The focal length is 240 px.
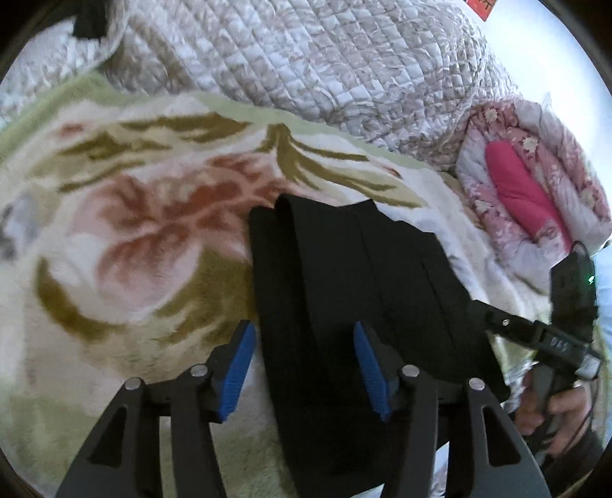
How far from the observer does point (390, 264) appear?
160 mm

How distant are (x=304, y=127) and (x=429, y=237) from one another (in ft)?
0.882

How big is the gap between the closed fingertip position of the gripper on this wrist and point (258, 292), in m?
0.032

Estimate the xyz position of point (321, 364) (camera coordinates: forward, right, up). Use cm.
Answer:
(11.2, 1.0, -5.1)

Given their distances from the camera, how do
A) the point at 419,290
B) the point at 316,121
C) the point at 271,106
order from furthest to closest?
the point at 316,121 > the point at 271,106 > the point at 419,290

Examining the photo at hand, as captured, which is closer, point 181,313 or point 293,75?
point 181,313

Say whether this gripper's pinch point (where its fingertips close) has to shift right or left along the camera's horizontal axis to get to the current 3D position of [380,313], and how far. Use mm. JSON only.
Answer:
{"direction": "right", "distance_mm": 47}

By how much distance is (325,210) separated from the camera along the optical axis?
158 mm

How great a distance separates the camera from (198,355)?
109 millimetres

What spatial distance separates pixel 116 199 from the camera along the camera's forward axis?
0.142 meters

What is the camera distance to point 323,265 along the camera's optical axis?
5.33 inches

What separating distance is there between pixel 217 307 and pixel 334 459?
0.107 m

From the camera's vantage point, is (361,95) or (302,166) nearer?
(302,166)

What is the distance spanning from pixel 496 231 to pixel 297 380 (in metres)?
0.544

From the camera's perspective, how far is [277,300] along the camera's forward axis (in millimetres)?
134

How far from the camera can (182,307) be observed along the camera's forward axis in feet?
0.408

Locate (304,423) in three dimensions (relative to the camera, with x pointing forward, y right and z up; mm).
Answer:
(96, 1, -79)

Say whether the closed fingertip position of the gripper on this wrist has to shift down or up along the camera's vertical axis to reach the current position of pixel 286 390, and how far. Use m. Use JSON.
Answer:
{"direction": "down", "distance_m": 0.030}

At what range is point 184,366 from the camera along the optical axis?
10.2 cm

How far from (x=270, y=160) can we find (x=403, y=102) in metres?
0.362

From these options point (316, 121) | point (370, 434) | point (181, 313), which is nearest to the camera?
point (370, 434)

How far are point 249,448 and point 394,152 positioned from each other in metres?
0.542

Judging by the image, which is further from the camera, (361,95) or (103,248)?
(361,95)

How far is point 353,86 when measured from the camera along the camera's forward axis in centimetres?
35.3

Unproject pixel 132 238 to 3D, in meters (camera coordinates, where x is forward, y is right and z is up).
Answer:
(0.141, -0.127, 0.019)

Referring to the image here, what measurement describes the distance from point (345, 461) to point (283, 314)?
3.52 inches

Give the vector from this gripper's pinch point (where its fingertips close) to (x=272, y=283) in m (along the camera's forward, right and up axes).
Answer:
(0.009, -0.018, 0.022)
